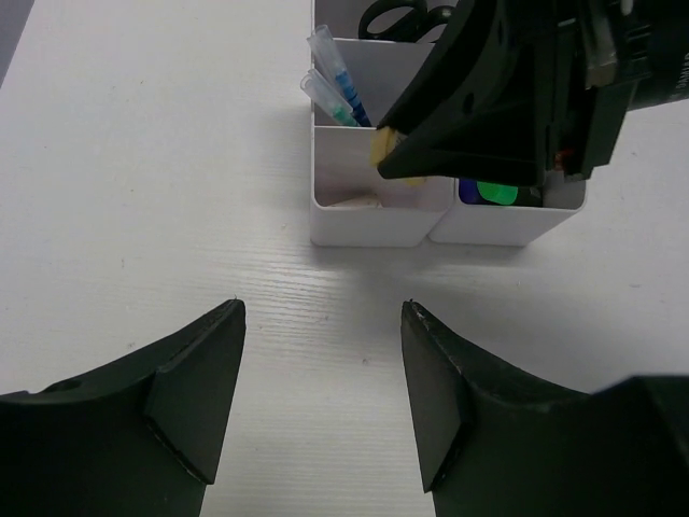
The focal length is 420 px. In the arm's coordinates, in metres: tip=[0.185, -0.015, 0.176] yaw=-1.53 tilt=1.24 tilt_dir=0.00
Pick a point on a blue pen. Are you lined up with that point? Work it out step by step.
Blue pen: pixel (328, 58)
Spot straight below the gripper: (302, 366)
Offset right in the image ≈ 0.006 m
Offset up in the image ≈ 0.177 m
Image right, in the arm's axes = (cos(yaw), sin(yaw)) = (cos(-1.53), sin(-1.53)) = (0.041, -0.999)
Image up, in the arm's axes = (-sin(yaw), cos(yaw)) = (0.999, 0.041)
Move = offset right · image right + offset up · image up = 0.006 · (0.041, -0.999) + 0.177 · (0.999, 0.041) = (0.177, 0.001) m
New position = tip + move = (0.185, -0.015) + (0.177, 0.001) = (0.362, -0.014) m
Length of the move = √(0.177² + 0.001²) = 0.177 m
Lined up (within 0.02 m)? 0.177 ≥ 0.02, so no
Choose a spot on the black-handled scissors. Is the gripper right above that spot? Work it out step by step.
Black-handled scissors: pixel (420, 21)
Spot straight below the gripper: (302, 366)
Offset right in the image ≈ 0.059 m
Offset up in the image ≈ 0.187 m
Image right, in the arm's axes = (cos(yaw), sin(yaw)) = (cos(-1.53), sin(-1.53)) = (0.041, -0.999)
Image up, in the arm's axes = (-sin(yaw), cos(yaw)) = (0.999, 0.041)
Move = offset right · image right + offset up · image up = 0.059 · (0.041, -0.999) + 0.187 · (0.999, 0.041) = (0.189, -0.051) m
New position = tip + move = (0.185, -0.015) + (0.189, -0.051) = (0.374, -0.066) m
Length of the move = √(0.189² + (-0.051)²) = 0.196 m
Lined up (within 0.02 m)? 0.196 ≥ 0.02, so no
